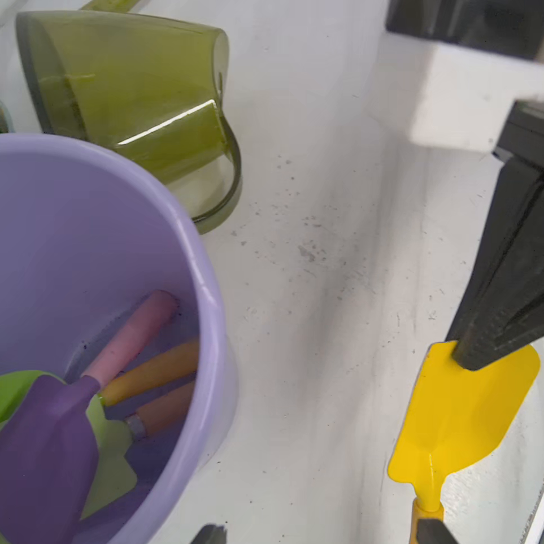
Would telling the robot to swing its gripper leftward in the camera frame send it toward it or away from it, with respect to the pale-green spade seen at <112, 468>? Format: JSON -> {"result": "toward it"}
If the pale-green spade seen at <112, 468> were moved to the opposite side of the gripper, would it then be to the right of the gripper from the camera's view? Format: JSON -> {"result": "yes"}
